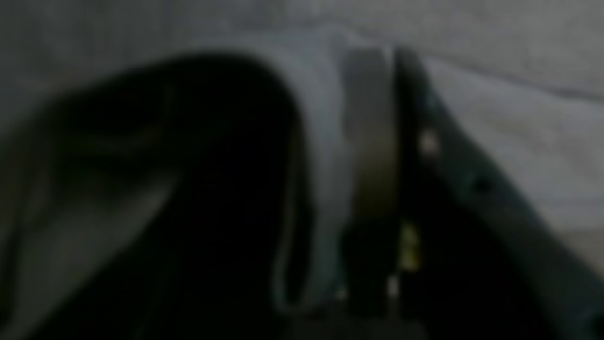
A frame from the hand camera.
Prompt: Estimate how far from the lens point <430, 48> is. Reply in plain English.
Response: Point <430, 48> is at a depth of 18.0 centimeters.

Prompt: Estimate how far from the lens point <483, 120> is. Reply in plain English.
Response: Point <483, 120> is at a depth of 18.4 centimeters.

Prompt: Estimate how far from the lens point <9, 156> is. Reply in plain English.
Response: Point <9, 156> is at a depth of 13.0 centimeters.

